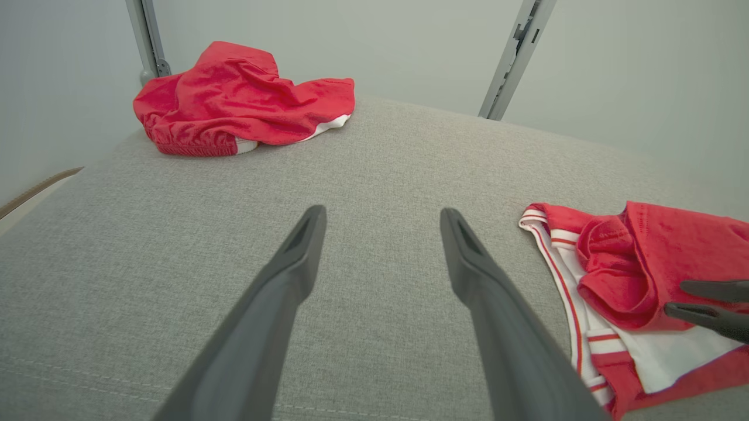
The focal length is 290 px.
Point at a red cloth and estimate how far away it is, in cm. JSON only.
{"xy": [214, 104], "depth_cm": 29.8}
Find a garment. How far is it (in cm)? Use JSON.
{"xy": [643, 369], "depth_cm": 18.5}
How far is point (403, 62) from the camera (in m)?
0.806
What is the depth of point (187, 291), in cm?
19.4
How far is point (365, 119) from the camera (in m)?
0.407
